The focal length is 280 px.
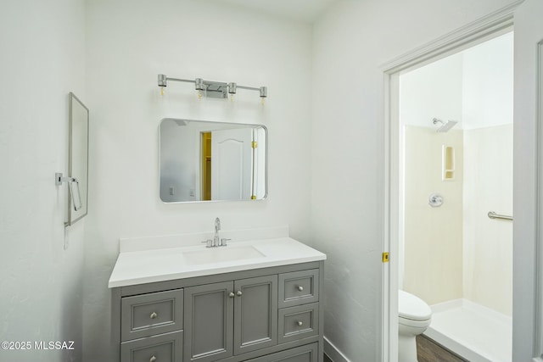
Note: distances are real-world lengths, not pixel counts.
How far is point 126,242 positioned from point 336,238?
148 cm

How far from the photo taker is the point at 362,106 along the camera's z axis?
180cm

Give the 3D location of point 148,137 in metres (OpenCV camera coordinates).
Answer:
(-0.87, -0.30, 1.94)

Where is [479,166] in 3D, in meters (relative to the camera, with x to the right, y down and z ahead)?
(2.09, -0.14, 2.78)

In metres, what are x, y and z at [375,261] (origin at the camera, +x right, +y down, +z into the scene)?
(0.63, 0.49, 1.69)

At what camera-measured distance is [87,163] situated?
70.6 inches

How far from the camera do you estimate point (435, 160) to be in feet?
9.03

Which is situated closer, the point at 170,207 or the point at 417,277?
the point at 170,207

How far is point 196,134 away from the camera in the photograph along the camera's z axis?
204 centimetres

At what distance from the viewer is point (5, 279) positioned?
0.84m

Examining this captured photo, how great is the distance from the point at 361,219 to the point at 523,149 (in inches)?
38.4

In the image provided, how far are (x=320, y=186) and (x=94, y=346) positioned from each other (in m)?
1.94

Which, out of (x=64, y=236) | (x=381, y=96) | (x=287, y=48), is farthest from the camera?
(x=287, y=48)

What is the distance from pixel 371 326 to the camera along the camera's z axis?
174cm

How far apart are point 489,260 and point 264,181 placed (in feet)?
7.70

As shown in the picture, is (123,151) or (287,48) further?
(287,48)

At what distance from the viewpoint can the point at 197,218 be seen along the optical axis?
2.07m

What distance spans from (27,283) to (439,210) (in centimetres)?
313

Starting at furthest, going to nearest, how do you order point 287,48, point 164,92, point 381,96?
point 287,48 > point 164,92 > point 381,96

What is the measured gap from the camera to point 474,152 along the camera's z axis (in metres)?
2.82

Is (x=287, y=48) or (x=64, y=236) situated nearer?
(x=64, y=236)

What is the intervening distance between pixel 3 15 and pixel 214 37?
1442 mm

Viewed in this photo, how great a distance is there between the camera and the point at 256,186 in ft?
7.32
